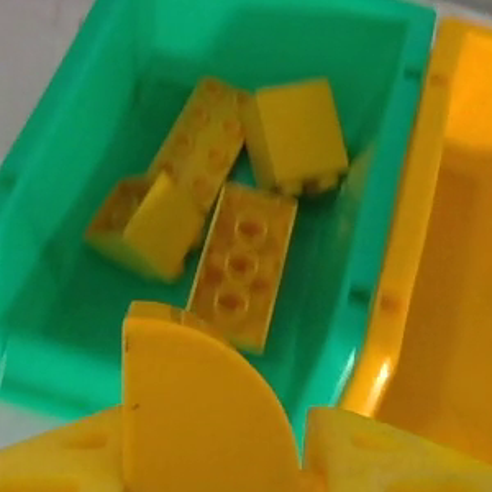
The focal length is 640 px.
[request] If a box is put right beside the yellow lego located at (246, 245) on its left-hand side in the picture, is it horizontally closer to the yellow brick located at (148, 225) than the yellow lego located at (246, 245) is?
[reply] yes
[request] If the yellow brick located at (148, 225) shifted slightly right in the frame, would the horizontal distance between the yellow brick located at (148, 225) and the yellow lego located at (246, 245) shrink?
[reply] yes
